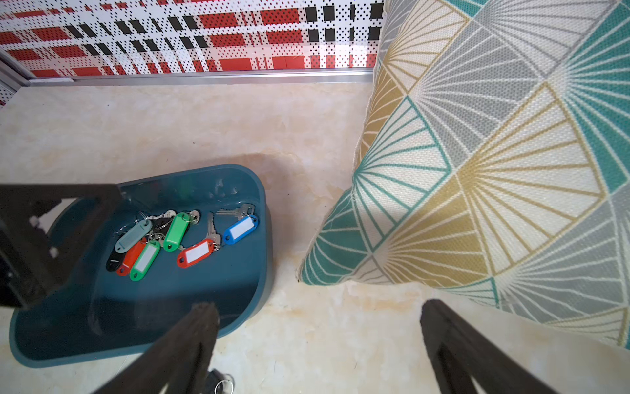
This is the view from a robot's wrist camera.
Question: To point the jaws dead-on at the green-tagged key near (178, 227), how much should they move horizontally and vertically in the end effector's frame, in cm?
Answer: Left: 18.6 centimeters, then down: 8.0 centimeters

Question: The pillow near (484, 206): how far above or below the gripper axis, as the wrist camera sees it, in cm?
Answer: Up: 1.9 centimeters

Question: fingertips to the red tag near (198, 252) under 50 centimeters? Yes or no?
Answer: Yes

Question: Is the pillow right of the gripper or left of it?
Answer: Right

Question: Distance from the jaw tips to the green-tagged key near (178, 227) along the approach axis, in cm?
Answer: About 17.9 centimeters

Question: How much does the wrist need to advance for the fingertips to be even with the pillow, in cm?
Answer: About 6.0 centimeters

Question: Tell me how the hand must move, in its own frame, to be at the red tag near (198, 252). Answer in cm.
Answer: Left: 15.3 centimeters, then down: 9.9 centimeters, then forward: 15.6 centimeters

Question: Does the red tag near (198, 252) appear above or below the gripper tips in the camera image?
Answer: Above

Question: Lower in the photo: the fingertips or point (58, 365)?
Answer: Point (58, 365)

